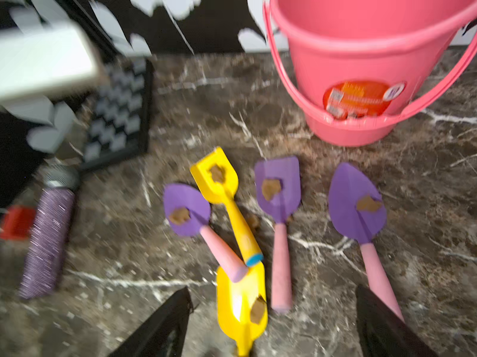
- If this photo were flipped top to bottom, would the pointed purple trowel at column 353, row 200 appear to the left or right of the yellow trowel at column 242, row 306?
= right
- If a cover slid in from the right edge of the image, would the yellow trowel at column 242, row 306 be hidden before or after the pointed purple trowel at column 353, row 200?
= after
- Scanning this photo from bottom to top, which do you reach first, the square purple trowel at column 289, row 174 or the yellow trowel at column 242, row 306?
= the yellow trowel
